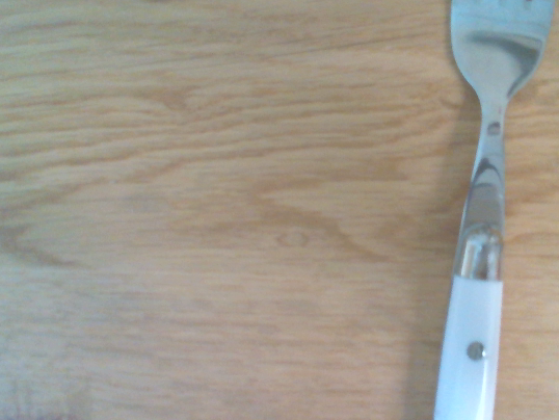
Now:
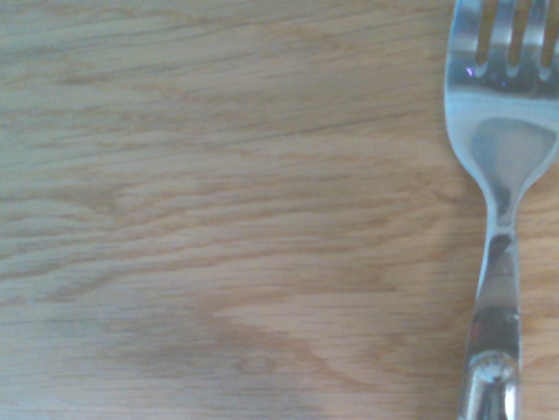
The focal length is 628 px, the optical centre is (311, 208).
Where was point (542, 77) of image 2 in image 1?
[527, 6]
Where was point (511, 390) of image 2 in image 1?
[496, 253]
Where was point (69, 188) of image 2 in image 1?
[147, 89]
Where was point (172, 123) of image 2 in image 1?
[234, 38]
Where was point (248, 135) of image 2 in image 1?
[295, 50]
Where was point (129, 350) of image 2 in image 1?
[190, 224]
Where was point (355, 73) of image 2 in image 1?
[382, 2]
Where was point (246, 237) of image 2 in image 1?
[289, 133]
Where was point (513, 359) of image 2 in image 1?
[498, 230]
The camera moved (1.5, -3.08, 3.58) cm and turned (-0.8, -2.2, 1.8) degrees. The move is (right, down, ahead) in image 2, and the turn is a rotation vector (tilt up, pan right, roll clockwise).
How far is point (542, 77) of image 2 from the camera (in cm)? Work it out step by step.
In image 1: (527, 6)
Lens distortion: small
Corrected for the turn = (527, 6) rotated by (0.8, 2.2, -1.8) degrees = (549, -14)
Parallax in y = -14 − 77 = -91 px
Pixels from centre = -14 − 208 = -222 px
Depth = (focal length × move down − pixels from centre × move ahead) ÷ parallax = (628 × (-3.08) − (-222) × 3.58) ÷ (-91) = (-1934.24 − (-794.76)) ÷ (-91) = -1139.48 ÷ (-91) = 12.5 cm
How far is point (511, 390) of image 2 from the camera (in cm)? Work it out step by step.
In image 1: (496, 253)
Lens distortion: small
Corrected for the turn = (496, 253) rotated by (0.8, 2.2, -1.8) degrees = (524, 238)
Parallax in y = 238 − 390 = -152 px
Pixels from centre = 238 − 208 = 30 px
Depth = (focal length × move down − pixels from centre × move ahead) ÷ parallax = (628 × (-3.08) − 30 × 3.58) ÷ (-152) = (-1934.24 − 107.4) ÷ (-152) = -2041.64 ÷ (-152) = 13.4 cm
